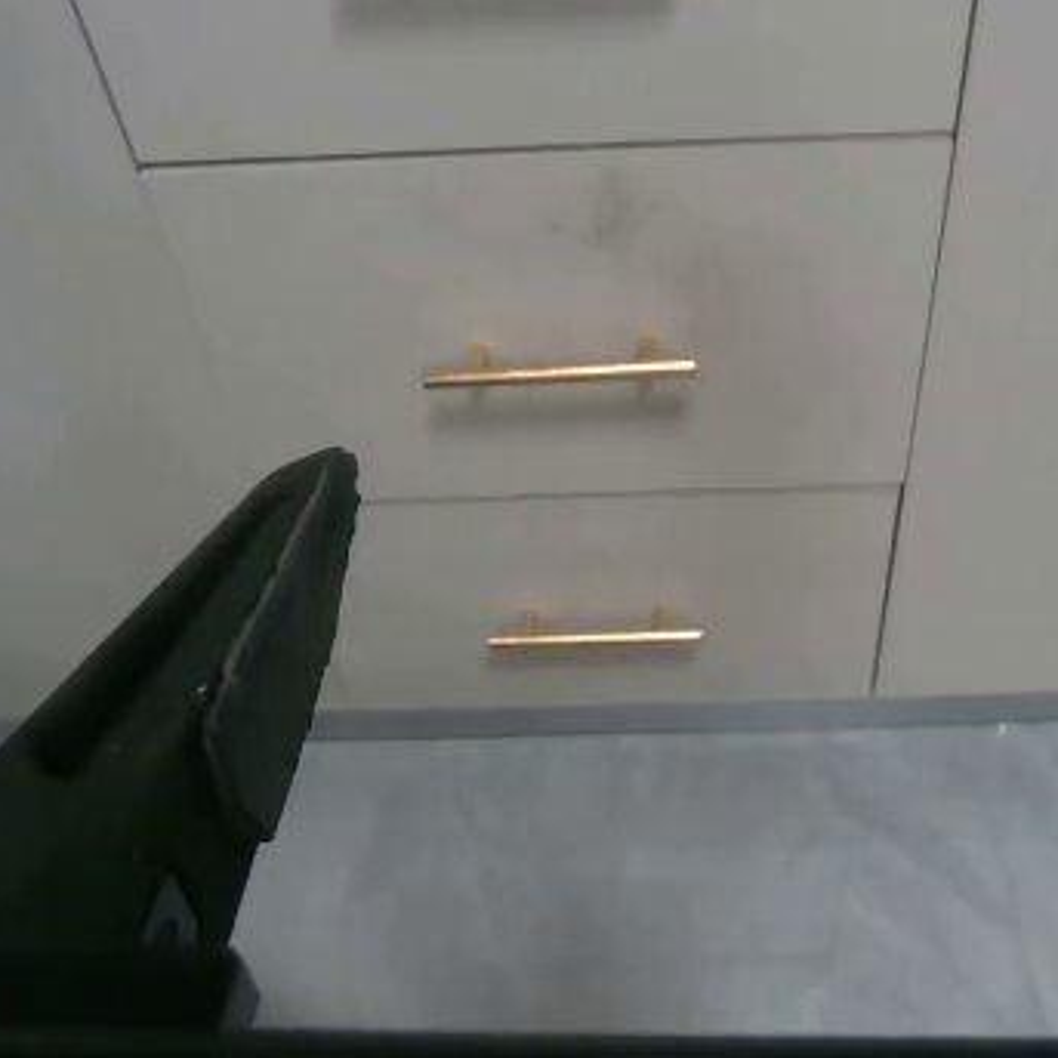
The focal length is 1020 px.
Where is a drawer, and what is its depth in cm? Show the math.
Position in the image: (282, 53)
Edges: (100, 55), (960, 55)
Span in pixels = 960 - 100 = 860 px
Actual span ≈ 38.5 cm
Distance = focal length * actual span / span in pixels = 1020 * 38.5 / 860 = 45.7 cm
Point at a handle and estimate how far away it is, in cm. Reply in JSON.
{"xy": [670, 630], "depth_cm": 70.9}
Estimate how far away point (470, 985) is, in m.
0.729
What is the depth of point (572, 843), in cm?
80.2
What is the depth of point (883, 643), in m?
0.718
